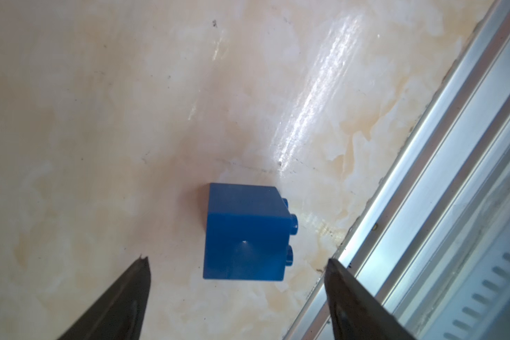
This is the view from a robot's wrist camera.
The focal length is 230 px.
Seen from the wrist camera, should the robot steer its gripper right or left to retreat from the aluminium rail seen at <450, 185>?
left
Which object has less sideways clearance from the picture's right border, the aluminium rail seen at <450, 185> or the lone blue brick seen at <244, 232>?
the aluminium rail
